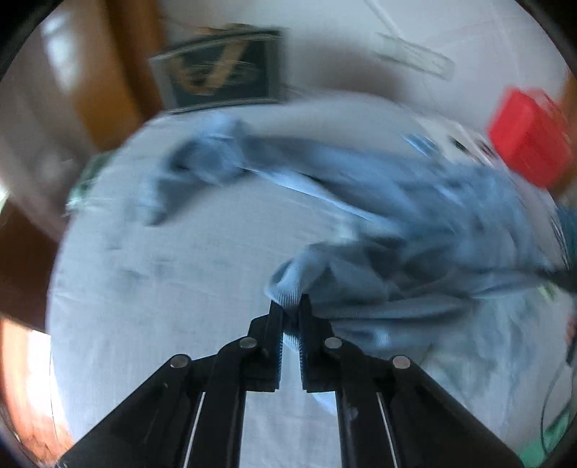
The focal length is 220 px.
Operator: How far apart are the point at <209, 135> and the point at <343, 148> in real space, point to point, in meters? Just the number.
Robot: 0.223
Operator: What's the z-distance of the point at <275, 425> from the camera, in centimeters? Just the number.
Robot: 17.6
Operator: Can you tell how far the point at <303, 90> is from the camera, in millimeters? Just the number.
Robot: 461
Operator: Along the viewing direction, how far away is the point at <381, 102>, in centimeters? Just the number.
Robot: 45.6
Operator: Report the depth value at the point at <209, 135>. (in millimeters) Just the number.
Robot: 299
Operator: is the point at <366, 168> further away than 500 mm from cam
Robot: No.
